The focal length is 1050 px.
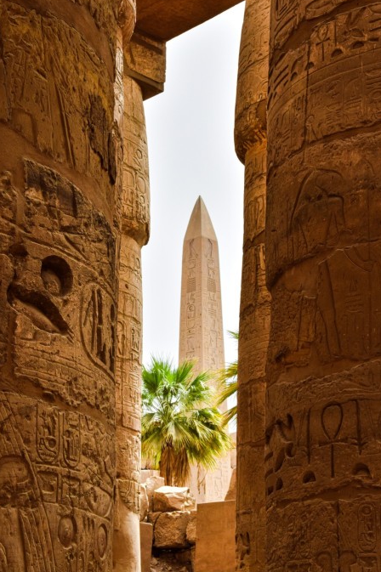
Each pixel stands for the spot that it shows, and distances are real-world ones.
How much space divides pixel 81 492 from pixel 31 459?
0.28 metres

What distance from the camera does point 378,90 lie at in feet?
16.7

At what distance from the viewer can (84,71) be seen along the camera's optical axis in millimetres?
3830

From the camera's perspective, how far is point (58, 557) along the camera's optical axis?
3230 millimetres

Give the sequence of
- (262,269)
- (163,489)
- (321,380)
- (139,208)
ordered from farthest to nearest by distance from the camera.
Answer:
(163,489) > (139,208) > (262,269) > (321,380)

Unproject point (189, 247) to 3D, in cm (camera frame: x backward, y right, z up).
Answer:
(-2817, -3, 103)

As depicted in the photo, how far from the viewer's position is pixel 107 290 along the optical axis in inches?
151

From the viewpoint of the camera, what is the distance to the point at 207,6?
1442cm

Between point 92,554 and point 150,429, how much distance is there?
58.8 feet

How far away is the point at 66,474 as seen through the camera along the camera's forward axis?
11.1 feet

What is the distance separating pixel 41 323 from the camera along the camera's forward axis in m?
3.38

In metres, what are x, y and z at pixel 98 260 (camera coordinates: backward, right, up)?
(-3.72, -0.33, 0.09)

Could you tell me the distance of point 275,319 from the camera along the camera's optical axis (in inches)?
209

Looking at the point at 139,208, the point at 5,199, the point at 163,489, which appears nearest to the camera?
the point at 5,199

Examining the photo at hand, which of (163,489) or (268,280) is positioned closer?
(268,280)

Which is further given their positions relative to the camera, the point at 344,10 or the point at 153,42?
the point at 153,42

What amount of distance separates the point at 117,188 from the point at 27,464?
4.73 meters

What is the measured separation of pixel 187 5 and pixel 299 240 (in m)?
9.88

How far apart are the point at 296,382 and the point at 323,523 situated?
70 centimetres

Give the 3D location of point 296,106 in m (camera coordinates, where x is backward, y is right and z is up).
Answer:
(-5.48, 0.55, 0.94)

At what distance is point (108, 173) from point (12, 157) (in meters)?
0.71

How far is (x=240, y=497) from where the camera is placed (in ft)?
32.5

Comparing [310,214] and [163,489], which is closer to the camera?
[310,214]
